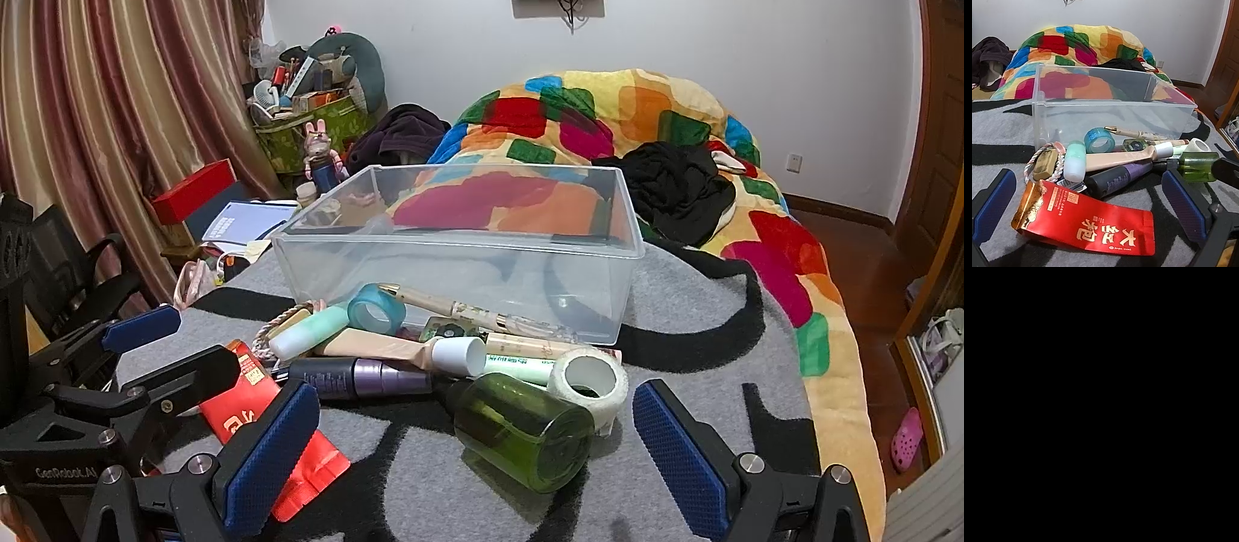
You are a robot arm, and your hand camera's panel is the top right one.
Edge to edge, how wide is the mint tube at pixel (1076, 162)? 2.4cm
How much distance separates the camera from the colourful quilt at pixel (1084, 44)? 89.3cm
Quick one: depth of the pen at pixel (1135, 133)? 24.5cm
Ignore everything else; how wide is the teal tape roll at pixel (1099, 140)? 3.9cm
